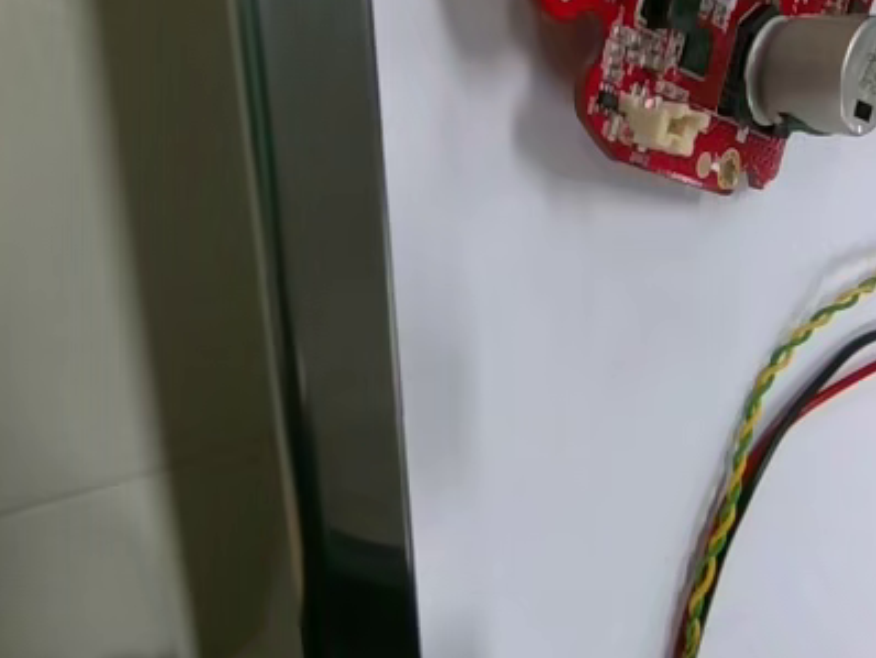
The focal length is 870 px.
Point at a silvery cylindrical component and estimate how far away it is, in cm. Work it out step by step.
Location: (852, 78)
Edges: (822, 16), (822, 133)
Apparent size = 133 - 16 = 117 px
Physical size ~ 1.6 cm
Distance = focal length * physical size / apparent size = 870 * 1.6 / 117 = 11.9 cm
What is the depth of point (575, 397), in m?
0.134
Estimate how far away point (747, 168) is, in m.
0.135
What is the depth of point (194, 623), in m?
0.110
